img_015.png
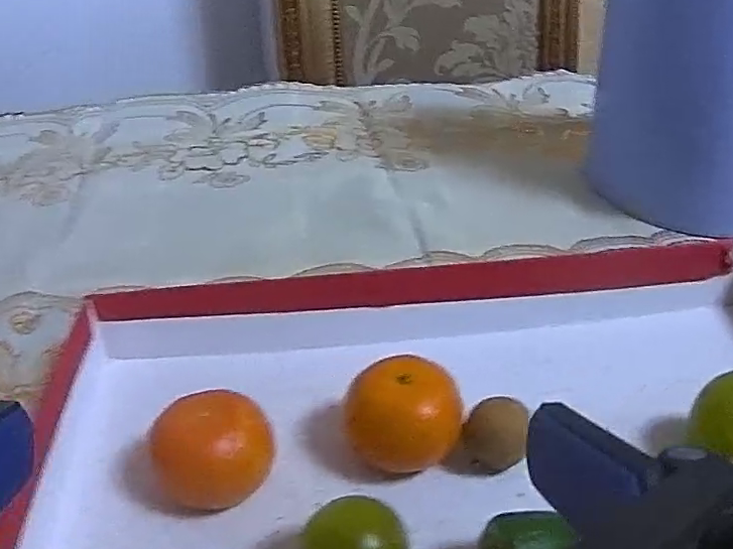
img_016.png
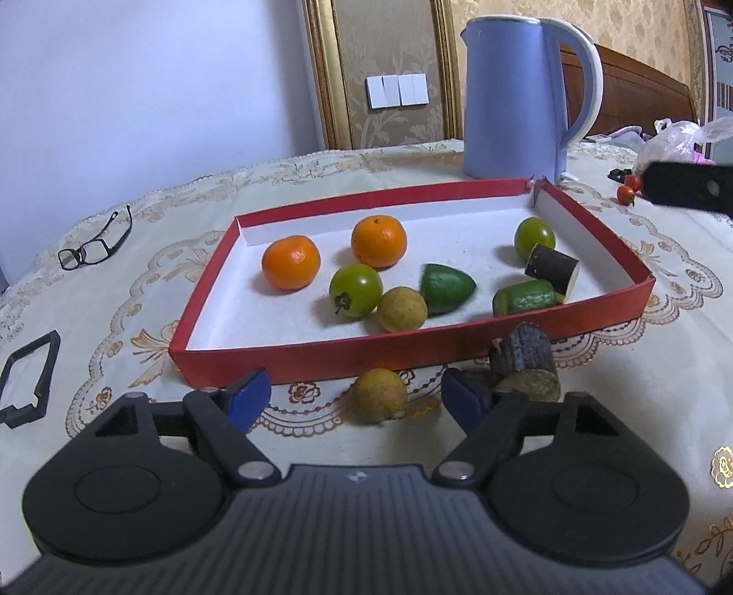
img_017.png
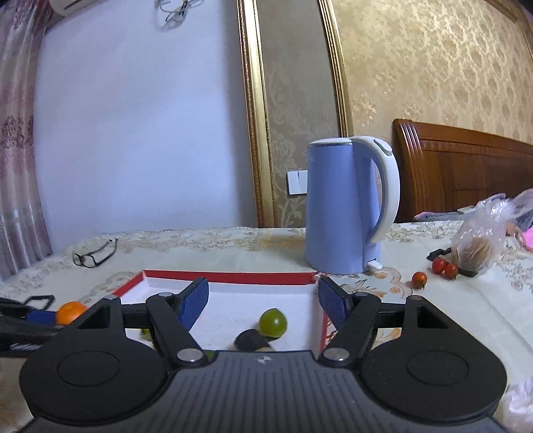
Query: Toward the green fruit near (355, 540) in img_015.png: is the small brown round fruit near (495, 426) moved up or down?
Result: Down
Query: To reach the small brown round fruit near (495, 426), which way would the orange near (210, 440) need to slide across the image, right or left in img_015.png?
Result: Right
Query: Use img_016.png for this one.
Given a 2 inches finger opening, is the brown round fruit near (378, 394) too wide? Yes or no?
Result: No
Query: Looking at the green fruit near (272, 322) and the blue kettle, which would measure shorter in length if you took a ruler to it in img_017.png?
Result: The green fruit
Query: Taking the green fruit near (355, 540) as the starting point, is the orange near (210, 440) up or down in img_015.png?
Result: Up
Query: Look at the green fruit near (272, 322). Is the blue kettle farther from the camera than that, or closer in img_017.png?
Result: Farther
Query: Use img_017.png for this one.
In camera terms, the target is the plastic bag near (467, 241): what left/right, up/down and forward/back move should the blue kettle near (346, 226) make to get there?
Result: Right: 7.6 inches, down: 1.0 inches, back: 3.5 inches
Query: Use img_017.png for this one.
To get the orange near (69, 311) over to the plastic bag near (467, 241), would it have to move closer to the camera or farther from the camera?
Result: Farther
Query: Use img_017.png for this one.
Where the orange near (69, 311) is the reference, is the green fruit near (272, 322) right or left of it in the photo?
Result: Right
